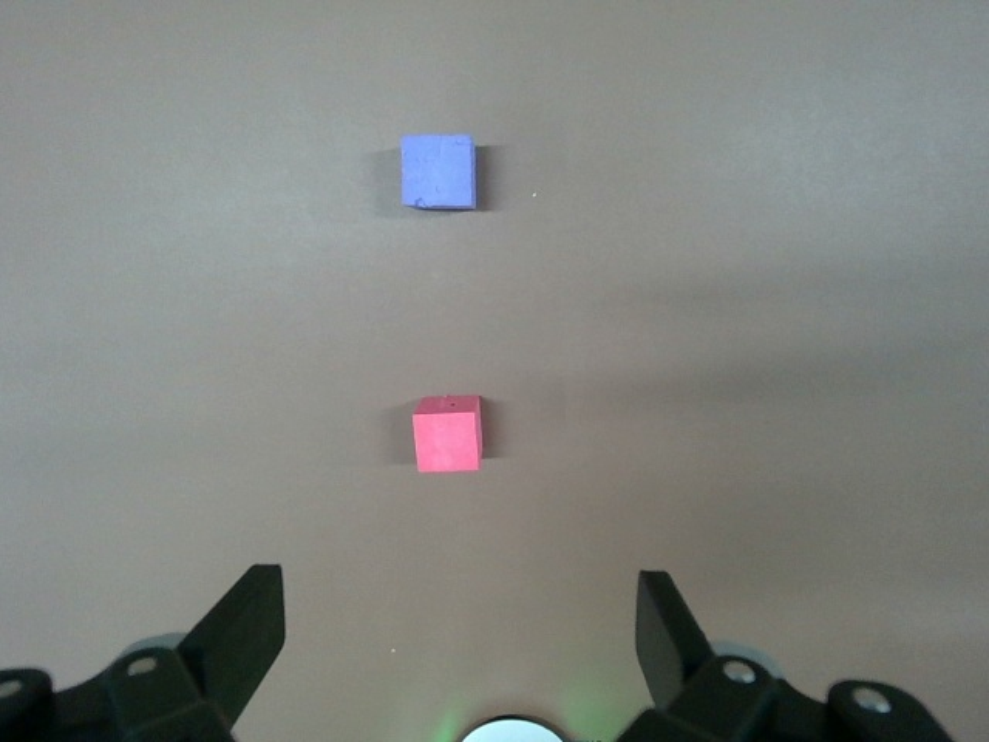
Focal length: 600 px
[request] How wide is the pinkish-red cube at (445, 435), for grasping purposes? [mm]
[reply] 66 mm or so.
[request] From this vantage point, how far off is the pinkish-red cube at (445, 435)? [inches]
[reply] Roughly 22.5 in.
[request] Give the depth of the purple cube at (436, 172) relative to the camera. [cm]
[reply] The camera is 51.8 cm from the purple cube at (436, 172).
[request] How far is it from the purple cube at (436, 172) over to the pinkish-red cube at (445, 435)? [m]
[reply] The distance is about 0.239 m.
